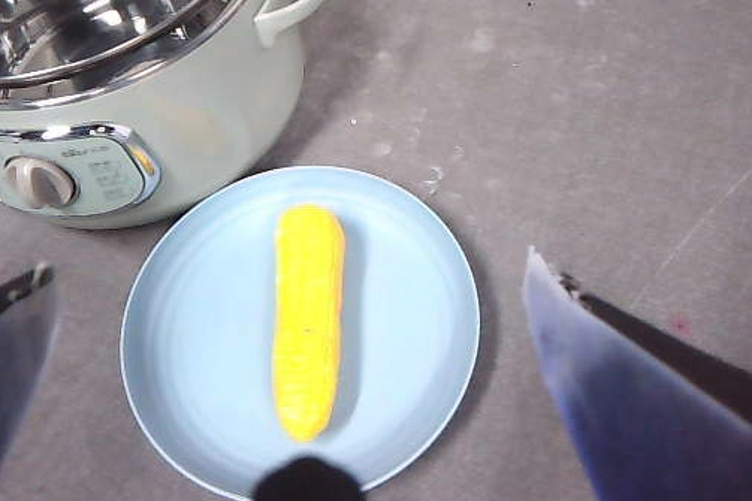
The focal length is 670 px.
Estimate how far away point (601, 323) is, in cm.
10.7
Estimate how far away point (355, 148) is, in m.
0.471
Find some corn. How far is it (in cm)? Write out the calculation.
Pixel: (310, 241)
Edges: (304, 440), (310, 205)
Apparent span = sqrt((310 - 304)**2 + (440 - 205)**2) = 235 px
Physical span ~ 12.8 cm
Depth = focal length * physical span / apparent span = 670 * 12.8 / 235 = 36.5 cm
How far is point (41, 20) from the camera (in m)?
0.508
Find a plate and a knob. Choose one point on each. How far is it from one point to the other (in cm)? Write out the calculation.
Plate: pixel (201, 305), depth ~ 40.6 cm
Knob: pixel (38, 178), depth ~ 37.7 cm
Difference in the image plane ~ 11.6 cm
Depth difference = 40.6 - 37.7 = 2.9 cm
Distance = sqrt(difference in the image plane**2 + depth difference**2) = sqrt(11.6**2 + 2.9**2) = 12.0 cm
